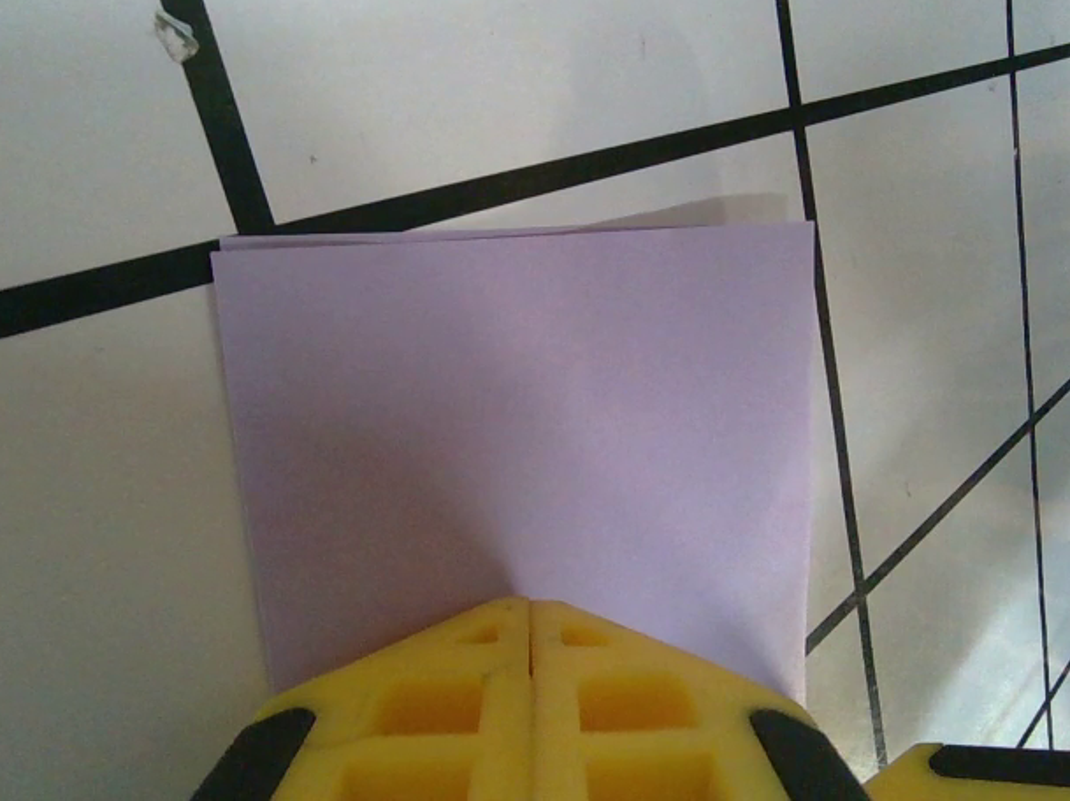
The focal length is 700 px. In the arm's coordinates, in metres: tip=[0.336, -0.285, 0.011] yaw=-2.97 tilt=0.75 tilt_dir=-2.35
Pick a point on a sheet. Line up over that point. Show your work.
Sheet: at (515, 432)
Spot straight below the gripper: (514, 632)
Error right in the picture ≈ 0.000 m
Error up in the picture ≈ 0.027 m
Picture right, in the arm's axes = (cos(yaw), sin(yaw)) = (cos(-2.97), sin(-2.97)) = (-0.985, -0.171)
Picture up, in the arm's axes = (-sin(yaw), cos(yaw)) = (0.171, -0.985)
Move = error right × picture right + error up × picture up = 0.000 × (-0.985, -0.171) + 0.027 × (0.171, -0.985) = (0.005, -0.027) m
New position = tip + move = (0.336, -0.285) + (0.005, -0.027) = (0.341, -0.312) m
Distance to move = √(0.005² + (-0.027)²) = 0.027 m
Lined up before moving (within 0.02 m)? 0.027 ≥ 0.02, so no
